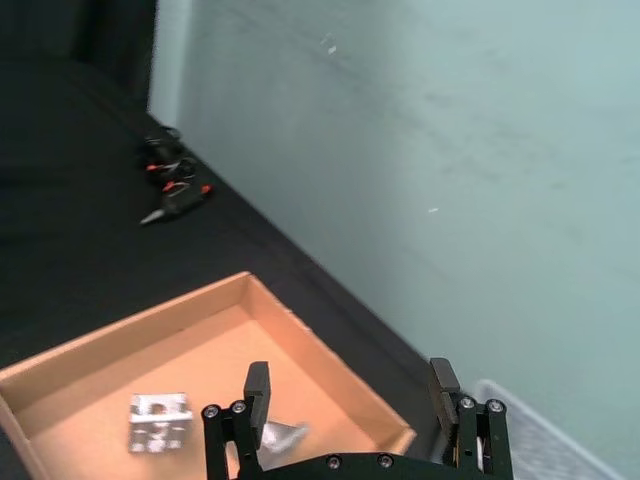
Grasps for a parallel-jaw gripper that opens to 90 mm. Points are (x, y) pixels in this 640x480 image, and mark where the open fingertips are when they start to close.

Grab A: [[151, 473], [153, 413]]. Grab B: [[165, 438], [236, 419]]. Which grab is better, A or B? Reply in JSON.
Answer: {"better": "A", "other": "finger_hits_object"}

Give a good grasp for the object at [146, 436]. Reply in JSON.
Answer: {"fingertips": [[112, 450], [194, 433]]}

